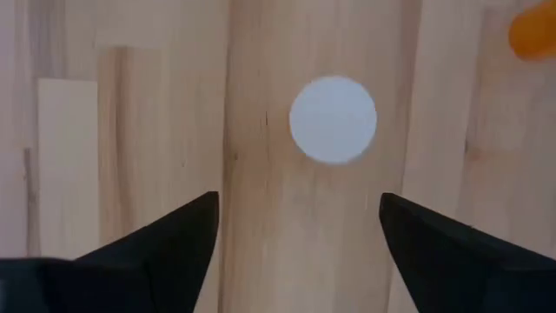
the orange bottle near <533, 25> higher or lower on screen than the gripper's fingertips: higher
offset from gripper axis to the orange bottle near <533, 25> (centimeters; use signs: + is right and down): [+16.4, -7.6]
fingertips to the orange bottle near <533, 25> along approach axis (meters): 0.115
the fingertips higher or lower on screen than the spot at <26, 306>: higher
